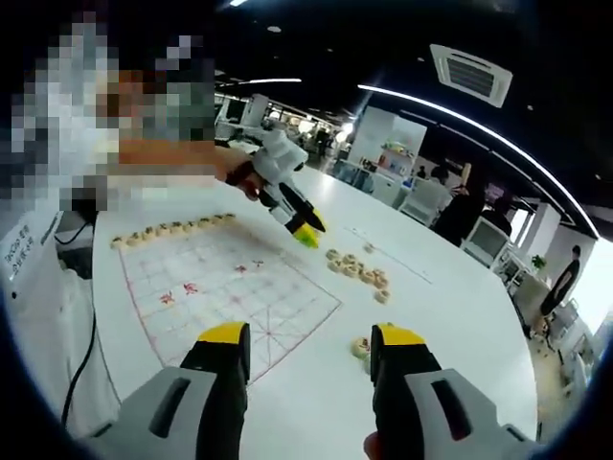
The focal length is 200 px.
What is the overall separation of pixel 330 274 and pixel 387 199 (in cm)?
328.4

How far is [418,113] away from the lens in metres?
3.880

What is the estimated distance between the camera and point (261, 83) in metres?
4.173

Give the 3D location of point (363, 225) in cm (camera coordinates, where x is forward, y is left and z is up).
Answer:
(63.4, -17.1, 2.1)

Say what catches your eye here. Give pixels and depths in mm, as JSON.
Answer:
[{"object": "chessboard", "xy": [225, 287], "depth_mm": 250}]

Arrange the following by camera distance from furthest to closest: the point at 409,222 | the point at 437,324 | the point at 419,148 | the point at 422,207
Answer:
the point at 419,148, the point at 422,207, the point at 409,222, the point at 437,324

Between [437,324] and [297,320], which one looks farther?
[437,324]

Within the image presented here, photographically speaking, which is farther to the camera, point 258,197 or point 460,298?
point 460,298

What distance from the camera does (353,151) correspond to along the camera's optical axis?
4.714 metres

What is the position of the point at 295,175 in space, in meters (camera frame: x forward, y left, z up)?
(0.972, 0.072, 0.279)

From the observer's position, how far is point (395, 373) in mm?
63

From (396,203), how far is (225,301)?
3495 millimetres

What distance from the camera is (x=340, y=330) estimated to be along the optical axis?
248 millimetres

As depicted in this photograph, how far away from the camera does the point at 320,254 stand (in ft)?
1.329

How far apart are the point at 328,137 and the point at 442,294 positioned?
16.673 ft

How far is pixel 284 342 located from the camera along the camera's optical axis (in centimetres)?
20.8

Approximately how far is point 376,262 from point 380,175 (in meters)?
3.264

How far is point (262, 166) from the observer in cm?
30.5
